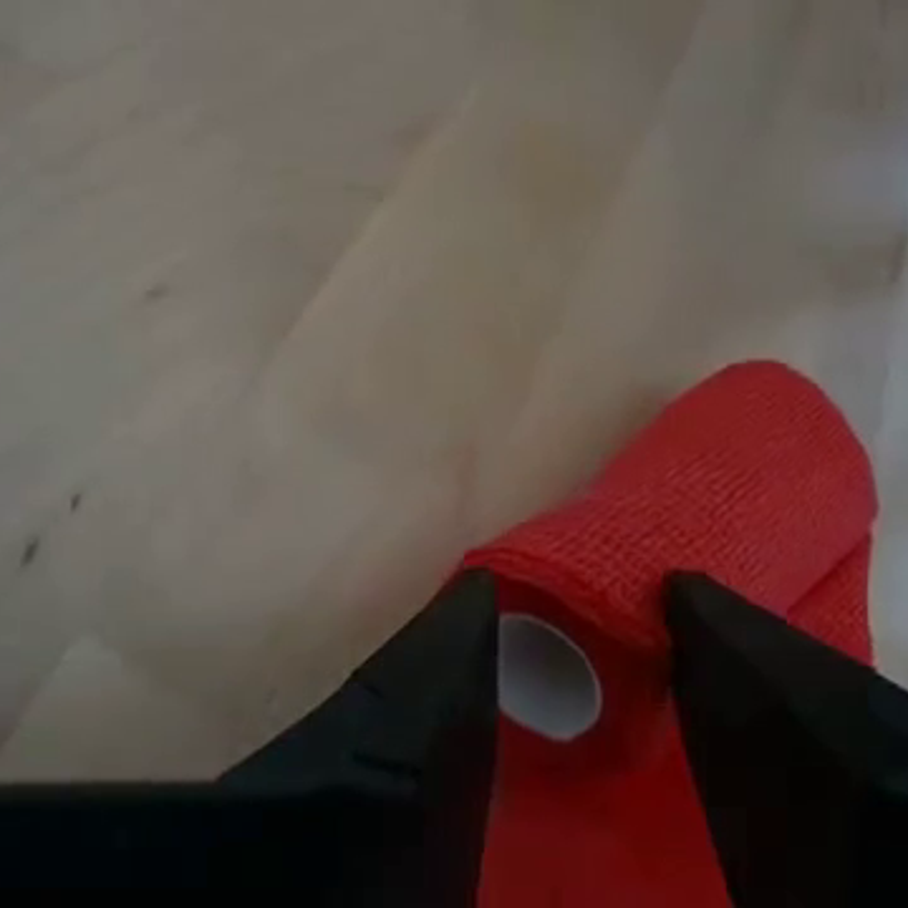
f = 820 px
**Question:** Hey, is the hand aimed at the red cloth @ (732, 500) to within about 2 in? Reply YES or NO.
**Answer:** YES

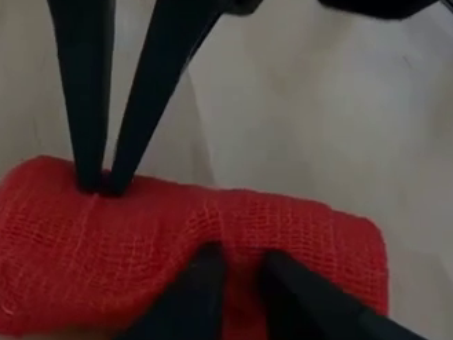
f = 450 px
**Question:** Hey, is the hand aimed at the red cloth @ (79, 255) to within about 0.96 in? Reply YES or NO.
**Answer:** NO

